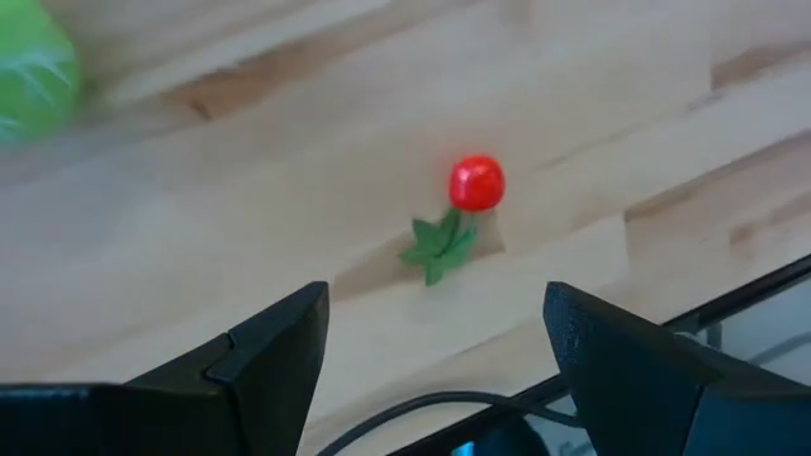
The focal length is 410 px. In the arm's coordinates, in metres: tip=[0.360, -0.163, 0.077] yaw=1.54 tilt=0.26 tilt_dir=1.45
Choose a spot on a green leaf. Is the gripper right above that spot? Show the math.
Green leaf: at (440, 245)
Where the gripper would land: (381, 206)
Offset right in the picture: about 0.029 m
Offset up in the picture: about -0.022 m
Picture right, in the arm's axes = (cos(yaw), sin(yaw)) = (cos(1.54), sin(1.54)) = (0.031, 1.000)
Picture up, in the arm's axes = (-sin(yaw), cos(yaw)) = (-1.000, 0.031)
Move = offset right * picture right + offset up * picture up = 0.029 * (0.031, 1.000) + (-0.022) * (-1.000, 0.031) = (0.023, 0.028) m
Goal = tip + move = (0.360, -0.163) + (0.023, 0.028) = (0.383, -0.135) m
Length of the move = sqrt(0.023^2 + 0.028^2) = 0.036 m
Lined up (within 0.02 m)? 0.036 >= 0.02, so no
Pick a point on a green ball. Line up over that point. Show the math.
Green ball: at (25, 70)
Where the gripper would land: (381, 206)
Offset right in the picture: about -0.105 m
Offset up in the picture: about 0.059 m
Picture right, in the arm's axes = (cos(yaw), sin(yaw)) = (cos(1.54), sin(1.54)) = (0.031, 1.000)
Picture up, in the arm's axes = (-sin(yaw), cos(yaw)) = (-1.000, 0.031)
Move = offset right * picture right + offset up * picture up = -0.105 * (0.031, 1.000) + 0.059 * (-1.000, 0.031) = (-0.062, -0.103) m
Goal = tip + move = (0.360, -0.163) + (-0.062, -0.103) = (0.298, -0.266) m
Length of the move = sqrt((-0.062)^2 + (-0.103)^2) = 0.120 m
Lined up to begin with (within 0.02 m)? 0.120 >= 0.02, so no
